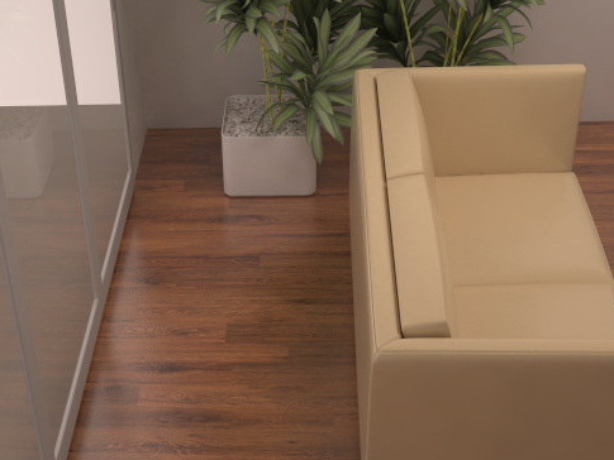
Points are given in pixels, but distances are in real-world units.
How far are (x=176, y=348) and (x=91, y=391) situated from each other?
390 mm

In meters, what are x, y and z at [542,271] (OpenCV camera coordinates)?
(0.80, 0.15, 3.96)

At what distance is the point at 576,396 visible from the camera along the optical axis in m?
3.03

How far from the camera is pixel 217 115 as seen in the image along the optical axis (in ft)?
18.9

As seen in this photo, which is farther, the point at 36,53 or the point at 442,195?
the point at 442,195

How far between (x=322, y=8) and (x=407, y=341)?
2372 millimetres

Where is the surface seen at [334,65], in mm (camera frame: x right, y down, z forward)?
(110, -689, 4848)

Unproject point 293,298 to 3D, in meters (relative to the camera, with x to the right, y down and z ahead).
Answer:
(-0.06, 0.28, 4.53)

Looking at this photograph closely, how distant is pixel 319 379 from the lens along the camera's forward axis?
13.4 feet

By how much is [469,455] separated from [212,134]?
2.97 metres

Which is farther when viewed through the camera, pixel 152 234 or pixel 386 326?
pixel 152 234

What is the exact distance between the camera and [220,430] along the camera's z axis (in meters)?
3.86

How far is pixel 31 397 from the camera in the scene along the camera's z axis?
10.7 feet

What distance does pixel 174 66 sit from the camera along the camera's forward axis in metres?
5.61

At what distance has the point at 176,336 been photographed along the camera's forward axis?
431 centimetres

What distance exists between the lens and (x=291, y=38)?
16.2 feet

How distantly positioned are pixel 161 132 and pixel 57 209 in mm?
2153

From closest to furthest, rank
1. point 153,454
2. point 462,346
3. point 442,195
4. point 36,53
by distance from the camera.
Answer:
point 462,346
point 36,53
point 153,454
point 442,195

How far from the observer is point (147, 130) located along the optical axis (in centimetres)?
577

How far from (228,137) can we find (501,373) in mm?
2361

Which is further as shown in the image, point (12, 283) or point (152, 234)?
point (152, 234)

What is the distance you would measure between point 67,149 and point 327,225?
150cm

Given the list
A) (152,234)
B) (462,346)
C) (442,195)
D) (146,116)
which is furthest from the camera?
(146,116)
